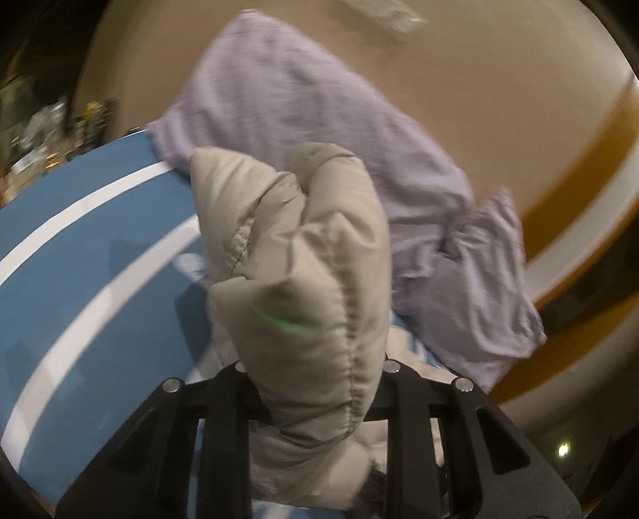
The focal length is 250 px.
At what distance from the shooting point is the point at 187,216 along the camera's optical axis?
317mm

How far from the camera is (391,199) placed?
39.5 centimetres

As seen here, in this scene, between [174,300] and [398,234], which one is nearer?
[174,300]

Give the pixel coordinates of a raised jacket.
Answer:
(296,256)

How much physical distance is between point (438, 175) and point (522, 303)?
1.557ft

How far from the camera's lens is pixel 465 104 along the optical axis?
36.4cm

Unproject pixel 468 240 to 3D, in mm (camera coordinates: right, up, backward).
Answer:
(323, 42, -456)

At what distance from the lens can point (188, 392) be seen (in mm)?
65

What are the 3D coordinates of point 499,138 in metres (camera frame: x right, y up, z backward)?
(0.400, 0.269, -0.379)

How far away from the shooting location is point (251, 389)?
0.235ft

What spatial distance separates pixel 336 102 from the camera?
0.319 metres

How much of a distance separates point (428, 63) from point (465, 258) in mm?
418

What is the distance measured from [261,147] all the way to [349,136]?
0.137 m

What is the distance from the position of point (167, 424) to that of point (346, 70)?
0.453 m

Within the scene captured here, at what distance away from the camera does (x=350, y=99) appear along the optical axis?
1.046ft

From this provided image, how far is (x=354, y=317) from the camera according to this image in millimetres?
63

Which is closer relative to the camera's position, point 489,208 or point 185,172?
point 185,172

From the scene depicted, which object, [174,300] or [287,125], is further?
[287,125]
